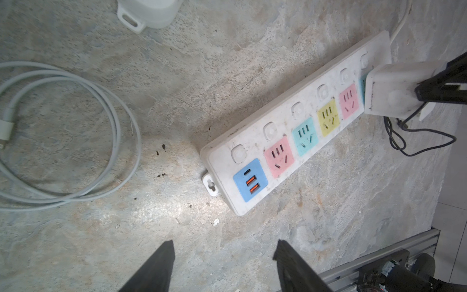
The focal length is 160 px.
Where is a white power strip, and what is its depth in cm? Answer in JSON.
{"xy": [260, 151], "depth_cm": 16.7}
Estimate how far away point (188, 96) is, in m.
0.161
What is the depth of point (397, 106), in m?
0.200
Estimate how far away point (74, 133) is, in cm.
13.1
